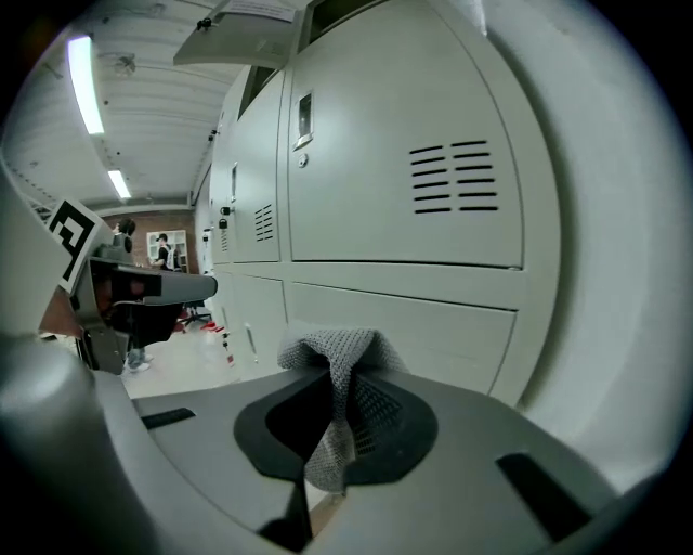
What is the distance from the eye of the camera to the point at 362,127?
0.458ft

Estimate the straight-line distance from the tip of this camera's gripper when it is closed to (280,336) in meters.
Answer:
0.234

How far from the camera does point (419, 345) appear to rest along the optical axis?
144mm

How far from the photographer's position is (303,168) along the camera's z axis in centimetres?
19.7

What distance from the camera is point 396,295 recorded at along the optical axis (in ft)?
0.500

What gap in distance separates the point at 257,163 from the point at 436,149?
0.331 m

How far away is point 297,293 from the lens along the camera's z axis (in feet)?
0.798

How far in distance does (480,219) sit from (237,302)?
1.813 feet

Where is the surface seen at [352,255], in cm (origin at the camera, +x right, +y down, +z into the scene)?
(0.7, -2.7, 17.5)

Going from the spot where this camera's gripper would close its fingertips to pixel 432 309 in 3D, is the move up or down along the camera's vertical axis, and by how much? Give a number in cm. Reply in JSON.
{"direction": "up", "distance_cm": 2.7}

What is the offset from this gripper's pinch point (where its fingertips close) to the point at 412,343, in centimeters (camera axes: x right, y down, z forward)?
(7.2, 0.9, 4.2)

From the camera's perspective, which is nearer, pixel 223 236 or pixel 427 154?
pixel 427 154

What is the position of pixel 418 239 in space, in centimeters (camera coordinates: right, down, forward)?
(6.3, -3.5, 13.2)

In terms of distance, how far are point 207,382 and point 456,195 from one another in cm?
174.1

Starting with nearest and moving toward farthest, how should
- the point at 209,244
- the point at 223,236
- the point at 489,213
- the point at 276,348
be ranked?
the point at 489,213, the point at 276,348, the point at 223,236, the point at 209,244

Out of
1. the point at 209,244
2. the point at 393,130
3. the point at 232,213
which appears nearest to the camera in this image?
the point at 393,130

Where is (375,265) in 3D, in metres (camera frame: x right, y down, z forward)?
(0.029, -0.015, 0.161)

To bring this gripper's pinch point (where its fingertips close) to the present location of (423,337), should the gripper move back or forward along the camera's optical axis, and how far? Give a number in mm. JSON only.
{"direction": "forward", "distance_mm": 35}

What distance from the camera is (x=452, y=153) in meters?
0.101

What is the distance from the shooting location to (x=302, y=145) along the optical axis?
0.192 m

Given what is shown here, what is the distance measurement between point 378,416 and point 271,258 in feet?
0.906

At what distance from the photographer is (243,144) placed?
0.307 meters

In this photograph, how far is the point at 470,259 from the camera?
0.110m

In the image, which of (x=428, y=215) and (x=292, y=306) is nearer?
(x=428, y=215)

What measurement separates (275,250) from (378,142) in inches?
8.57

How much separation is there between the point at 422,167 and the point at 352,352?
6.10 inches

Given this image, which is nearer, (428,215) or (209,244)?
(428,215)
